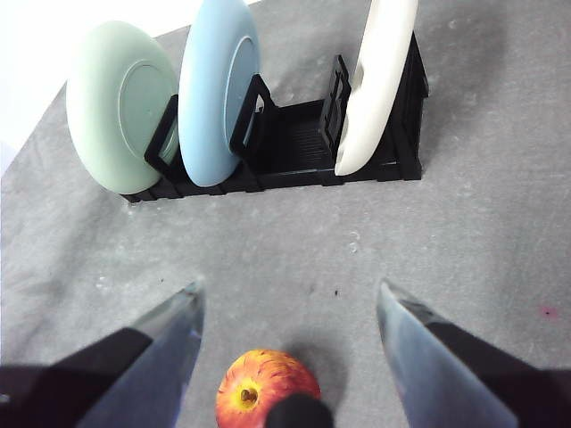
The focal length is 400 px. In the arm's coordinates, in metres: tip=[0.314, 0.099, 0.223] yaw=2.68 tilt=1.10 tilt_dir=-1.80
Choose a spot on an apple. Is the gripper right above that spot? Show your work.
Apple: at (264, 376)
Going straight down, the gripper lands at: (410, 422)
Offset right in the image ≈ -0.084 m
Offset up in the image ≈ 0.022 m
Image right, in the arm's axes = (cos(yaw), sin(yaw)) = (cos(2.68), sin(2.68)) = (-0.895, 0.445)
Image up, in the arm's axes = (-sin(yaw), cos(yaw)) = (-0.445, -0.895)
Move = offset right * image right + offset up * image up = -0.084 * (-0.895, 0.445) + 0.022 * (-0.445, -0.895) = (0.065, -0.057) m
Goal = tip + move = (0.314, 0.099) + (0.065, -0.057) = (0.379, 0.042) m
Distance to move = sqrt(0.065^2 + (-0.057)^2) = 0.086 m
Lined up (within 0.02 m)? 0.086 >= 0.02, so no
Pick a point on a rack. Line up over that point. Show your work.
Rack: at (290, 151)
Going straight down, the gripper lands at: (410, 422)
Offset right in the image ≈ -0.085 m
Offset up in the image ≈ 0.287 m
Image right, in the arm's axes = (cos(yaw), sin(yaw)) = (cos(2.68), sin(2.68)) = (-0.895, 0.445)
Image up, in the arm's axes = (-sin(yaw), cos(yaw)) = (-0.445, -0.895)
Move = offset right * image right + offset up * image up = -0.085 * (-0.895, 0.445) + 0.287 * (-0.445, -0.895) = (-0.052, -0.295) m
Goal = tip + move = (0.314, 0.099) + (-0.052, -0.295) = (0.262, -0.196) m
Distance to move = sqrt((-0.052)^2 + (-0.295)^2) = 0.300 m
Lined up before moving (within 0.02 m)? 0.300 >= 0.02, so no
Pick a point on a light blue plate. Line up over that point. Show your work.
Light blue plate: at (220, 61)
Going straight down, the gripper lands at: (410, 422)
Offset right in the image ≈ -0.085 m
Offset up in the image ≈ 0.252 m
Image right, in the arm's axes = (cos(yaw), sin(yaw)) = (cos(2.68), sin(2.68)) = (-0.895, 0.445)
Image up, in the arm's axes = (-sin(yaw), cos(yaw)) = (-0.445, -0.895)
Move = offset right * image right + offset up * image up = -0.085 * (-0.895, 0.445) + 0.252 * (-0.445, -0.895) = (-0.036, -0.263) m
Goal = tip + move = (0.314, 0.099) + (-0.036, -0.263) = (0.278, -0.164) m
Distance to move = sqrt((-0.036)^2 + (-0.263)^2) = 0.265 m
Lined up before moving (within 0.02 m)? 0.265 >= 0.02, so no
